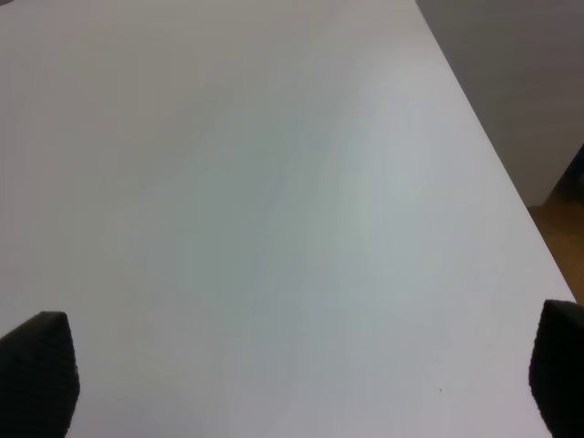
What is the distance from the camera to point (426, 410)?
0.294m

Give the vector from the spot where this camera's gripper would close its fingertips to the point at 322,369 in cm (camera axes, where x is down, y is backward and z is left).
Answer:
(5.3, -18.7, -1.3)

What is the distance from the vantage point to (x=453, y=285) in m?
0.347

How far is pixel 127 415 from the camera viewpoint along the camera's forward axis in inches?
11.29

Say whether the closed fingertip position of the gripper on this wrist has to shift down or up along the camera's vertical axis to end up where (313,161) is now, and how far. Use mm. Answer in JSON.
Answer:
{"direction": "up", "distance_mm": 73}

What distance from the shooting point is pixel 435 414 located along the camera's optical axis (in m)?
0.293

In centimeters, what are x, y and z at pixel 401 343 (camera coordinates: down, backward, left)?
(7.1, -31.9, -6.2)

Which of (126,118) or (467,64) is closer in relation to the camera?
(126,118)

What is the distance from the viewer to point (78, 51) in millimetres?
487

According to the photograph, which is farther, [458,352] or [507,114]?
[507,114]

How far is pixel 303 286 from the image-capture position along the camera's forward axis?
1.122 feet

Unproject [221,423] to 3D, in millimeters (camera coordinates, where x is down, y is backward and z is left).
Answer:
(104, -286, 37)

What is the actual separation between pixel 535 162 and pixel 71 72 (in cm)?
88.7

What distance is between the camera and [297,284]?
343 mm

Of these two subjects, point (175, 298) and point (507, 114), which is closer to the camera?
point (175, 298)

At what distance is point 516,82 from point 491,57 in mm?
81

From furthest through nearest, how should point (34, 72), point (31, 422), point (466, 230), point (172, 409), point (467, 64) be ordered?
point (467, 64) > point (34, 72) > point (466, 230) > point (172, 409) > point (31, 422)

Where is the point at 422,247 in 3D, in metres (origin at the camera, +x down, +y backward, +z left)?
(0.018, -0.366, -0.085)

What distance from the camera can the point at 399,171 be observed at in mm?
412

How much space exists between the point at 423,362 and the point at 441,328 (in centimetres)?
2.6

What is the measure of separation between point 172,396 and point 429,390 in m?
0.137

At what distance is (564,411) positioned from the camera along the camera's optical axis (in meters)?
0.112

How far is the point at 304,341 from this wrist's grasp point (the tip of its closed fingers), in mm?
201

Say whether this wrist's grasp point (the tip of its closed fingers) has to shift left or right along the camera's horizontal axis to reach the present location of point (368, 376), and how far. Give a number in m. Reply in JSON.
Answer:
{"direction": "right", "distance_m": 0.038}

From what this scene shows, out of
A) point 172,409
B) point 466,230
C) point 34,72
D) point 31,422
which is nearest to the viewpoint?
point 31,422

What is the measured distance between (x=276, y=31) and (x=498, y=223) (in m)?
0.278

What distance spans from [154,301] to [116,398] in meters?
0.059
